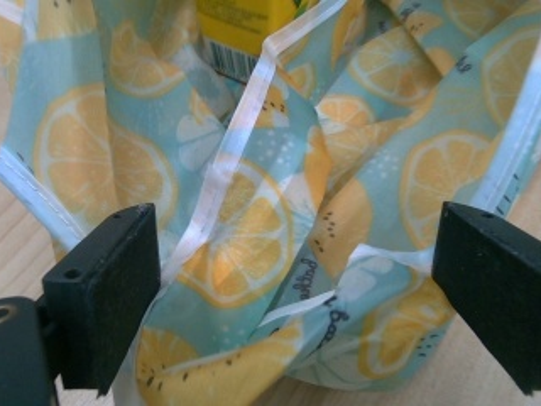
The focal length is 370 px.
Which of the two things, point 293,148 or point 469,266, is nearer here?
point 469,266

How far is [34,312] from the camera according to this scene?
0.06m

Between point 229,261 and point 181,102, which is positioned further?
point 181,102

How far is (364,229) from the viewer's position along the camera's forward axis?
0.11 m

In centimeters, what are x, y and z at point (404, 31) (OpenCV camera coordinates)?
(6.6, -8.4, 18.1)

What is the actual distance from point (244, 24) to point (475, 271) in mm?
126

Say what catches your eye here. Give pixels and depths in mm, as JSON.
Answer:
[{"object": "carton", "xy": [245, 21], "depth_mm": 148}]

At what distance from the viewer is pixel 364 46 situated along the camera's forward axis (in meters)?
0.18

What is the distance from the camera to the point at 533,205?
154 millimetres

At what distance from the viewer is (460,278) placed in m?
0.09

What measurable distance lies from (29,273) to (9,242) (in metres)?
0.02

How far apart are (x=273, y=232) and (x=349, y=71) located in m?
0.10

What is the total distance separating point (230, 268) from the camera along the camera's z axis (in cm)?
11.4

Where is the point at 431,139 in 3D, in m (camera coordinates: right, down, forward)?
(0.052, -0.021, 0.120)

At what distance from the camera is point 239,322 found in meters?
0.11

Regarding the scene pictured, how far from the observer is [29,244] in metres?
0.15

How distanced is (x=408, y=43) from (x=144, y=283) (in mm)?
166

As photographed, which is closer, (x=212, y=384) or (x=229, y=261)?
(x=212, y=384)
